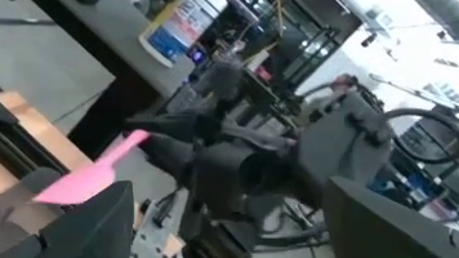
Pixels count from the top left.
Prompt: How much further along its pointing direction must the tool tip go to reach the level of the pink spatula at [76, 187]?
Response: ~14.7 cm

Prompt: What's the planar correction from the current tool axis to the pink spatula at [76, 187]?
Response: 8.4 cm left, 8.0 cm down

